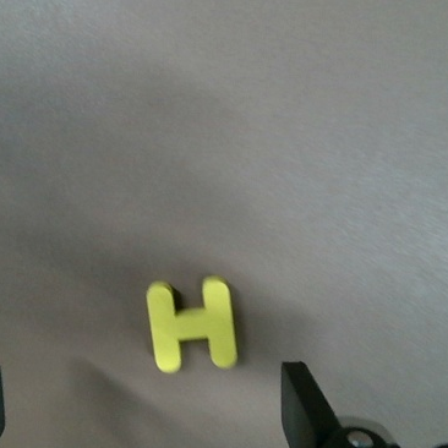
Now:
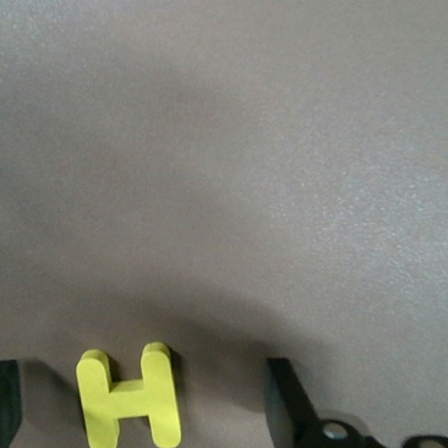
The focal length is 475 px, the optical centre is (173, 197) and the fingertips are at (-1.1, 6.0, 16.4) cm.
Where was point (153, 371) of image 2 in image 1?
[214, 299]
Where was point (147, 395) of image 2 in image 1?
[207, 320]
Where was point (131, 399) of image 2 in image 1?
[193, 323]
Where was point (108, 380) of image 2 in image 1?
[173, 306]
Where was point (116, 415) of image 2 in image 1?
[180, 337]
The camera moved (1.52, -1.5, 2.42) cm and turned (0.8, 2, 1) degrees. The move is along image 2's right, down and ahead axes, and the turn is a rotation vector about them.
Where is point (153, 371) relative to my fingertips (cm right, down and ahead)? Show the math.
Same point in image 1: (214, 299)
Lens distortion: small
Without the rotation = (214, 299) rotated by (-0.8, -2, -1) degrees = (199, 305)
Shift in y = 305 − 371 = -66 px
Pixels from centre = 305 − 197 = 108 px
Depth = (focal length × move down − pixels from centre × move ahead) ÷ shift = (475 × (-1.5) − 108 × 2.42) ÷ (-66) = (-712.5 − 261.36) ÷ (-66) = -973.86 ÷ (-66) = 14.8 cm
Right of the camera = (x − centre x) × depth ÷ focal length = (153 − 173) × 14.8 ÷ 475 = -0.6 cm
Down from the camera = (y − centre y) × depth ÷ focal length = (371 − 197) × 14.8 ÷ 475 = 5.4 cm
From the fingertips = (right, down, depth) − fingertips = (-0.6, 5.4, 14.8) − (-1.1, 6.0, 16.4) = (0.5, -0.6, -1.6) cm
Between the fingers? yes
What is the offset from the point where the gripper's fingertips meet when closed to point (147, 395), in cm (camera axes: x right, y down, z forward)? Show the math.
Same point in image 1: (207, 320)
Lens distortion: small
Without the rotation = (207, 320) rotated by (-0.8, -2, -1) degrees = (193, 326)
Shift in y = 326 − 395 = -69 px
Pixels from centre = 326 − 197 = 129 px
Depth = (focal length × move down − pixels from centre × move ahead) ÷ shift = (475 × (-1.5) − 129 × 2.42) ÷ (-69) = (-712.5 − 312.18) ÷ (-69) = -1024.68 ÷ (-69) = 14.9 cm
Right of the camera = (x − centre x) × depth ÷ focal length = (147 − 173) × 14.9 ÷ 475 = -0.8 cm
Down from the camera = (y − centre y) × depth ÷ focal length = (395 − 197) × 14.9 ÷ 475 = 6.2 cm
From the fingertips = (right, down, depth) − fingertips = (-0.8, 6.2, 14.9) − (-1.1, 6.0, 16.4) = (0.3, 0.2, -1.5) cm
Between the fingers? yes
